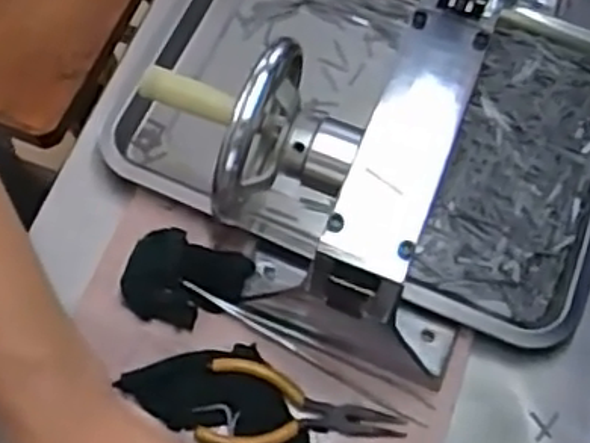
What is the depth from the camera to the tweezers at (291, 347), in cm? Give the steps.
Edge pixels: (181, 282), (434, 408)
Physical size across the line of sight ≈ 18.0 cm
Size in the image = √((434 - 181)² + (408 - 282)²) = 283 px
Focal length ≈ 850 px
Depth = focal length × physical size / size in the image = 850 × 18.0 / 283 = 54.1 cm
